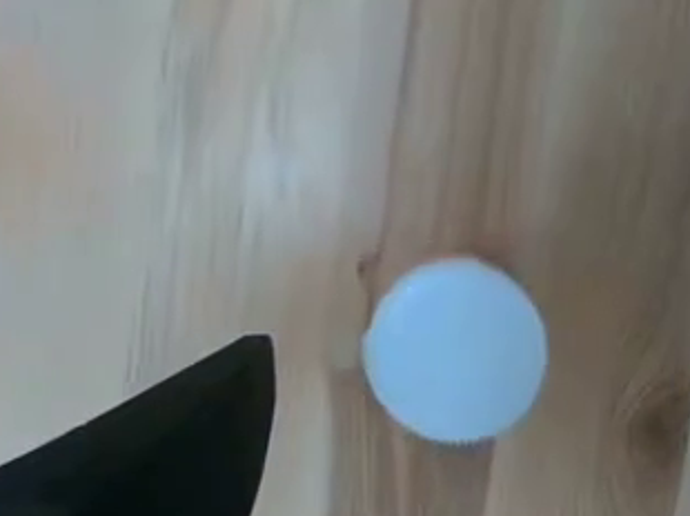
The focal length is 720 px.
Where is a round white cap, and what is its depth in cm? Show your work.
Location: (452, 348)
Edges: (373, 310), (539, 392)
Size in the image = sqrt((539 - 373)**2 + (392 - 310)**2) = 185 px
Actual size ~ 2.6 cm
Depth = focal length * actual size / size in the image = 720 * 2.6 / 185 = 10.1 cm
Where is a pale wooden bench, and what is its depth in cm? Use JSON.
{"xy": [254, 123], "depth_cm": 16.1}
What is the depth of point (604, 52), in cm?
15.7
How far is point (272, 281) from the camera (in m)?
0.163
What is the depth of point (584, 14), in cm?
15.6
